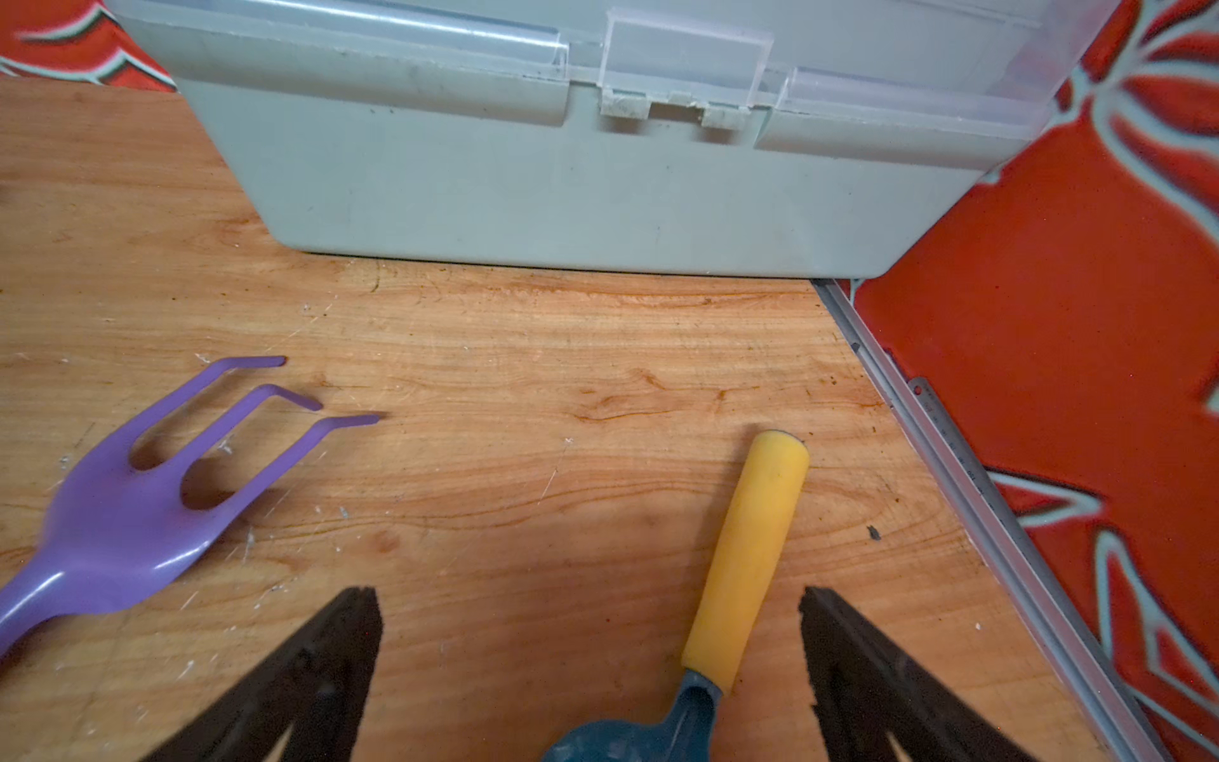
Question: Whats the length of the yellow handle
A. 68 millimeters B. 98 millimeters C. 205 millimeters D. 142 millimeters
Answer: B

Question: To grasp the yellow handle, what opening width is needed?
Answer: 23 millimeters

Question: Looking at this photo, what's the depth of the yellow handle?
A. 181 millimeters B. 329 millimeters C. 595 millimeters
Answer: A

